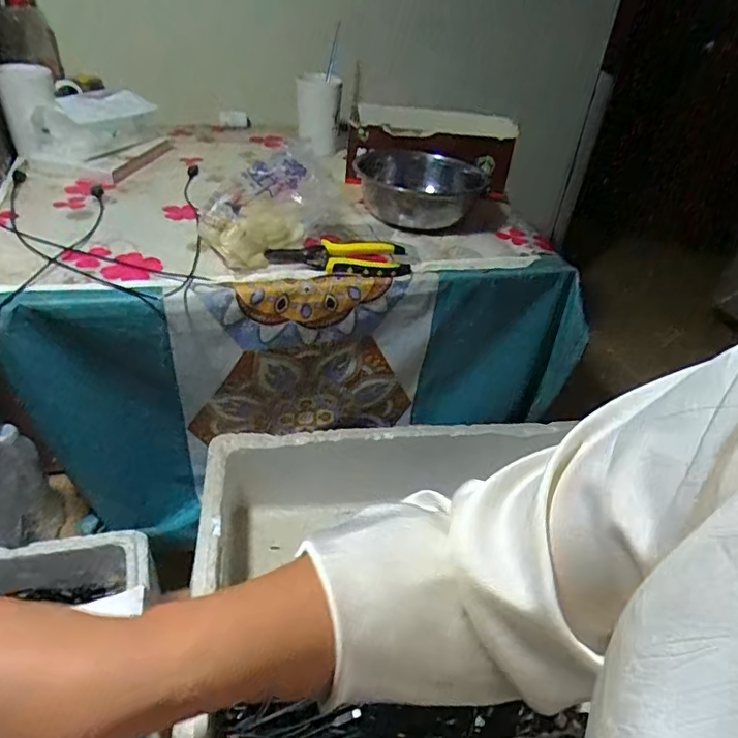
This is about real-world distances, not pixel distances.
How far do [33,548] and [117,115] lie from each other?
596 millimetres

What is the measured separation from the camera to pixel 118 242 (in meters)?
0.684

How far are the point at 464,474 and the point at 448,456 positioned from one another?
4.2 centimetres

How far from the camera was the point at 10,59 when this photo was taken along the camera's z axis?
78.3cm

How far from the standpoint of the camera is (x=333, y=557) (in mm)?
303

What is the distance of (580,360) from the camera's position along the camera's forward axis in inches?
32.69

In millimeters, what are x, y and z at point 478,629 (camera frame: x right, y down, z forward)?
(60, 142, 315)

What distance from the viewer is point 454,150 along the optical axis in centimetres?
83.5

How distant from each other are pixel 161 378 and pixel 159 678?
490 mm

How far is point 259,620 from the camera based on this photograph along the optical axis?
26.3cm

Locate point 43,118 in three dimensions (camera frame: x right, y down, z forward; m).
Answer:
(-0.448, -0.345, 0.796)

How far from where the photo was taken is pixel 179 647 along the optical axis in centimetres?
24.4

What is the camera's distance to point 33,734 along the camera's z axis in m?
0.209

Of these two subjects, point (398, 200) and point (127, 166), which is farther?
point (127, 166)

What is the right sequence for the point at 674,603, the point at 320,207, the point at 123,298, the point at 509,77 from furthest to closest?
the point at 509,77 → the point at 320,207 → the point at 123,298 → the point at 674,603

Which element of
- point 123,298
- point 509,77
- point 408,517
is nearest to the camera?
point 408,517

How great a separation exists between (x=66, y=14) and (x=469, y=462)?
3.382ft

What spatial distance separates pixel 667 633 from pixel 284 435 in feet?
2.032

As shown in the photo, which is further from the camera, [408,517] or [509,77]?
[509,77]

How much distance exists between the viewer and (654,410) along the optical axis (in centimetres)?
28.4

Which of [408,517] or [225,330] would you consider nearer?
[408,517]

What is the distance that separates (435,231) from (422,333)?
0.146 m

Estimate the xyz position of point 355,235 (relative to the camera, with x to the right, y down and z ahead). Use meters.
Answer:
(-0.018, -0.177, 0.763)
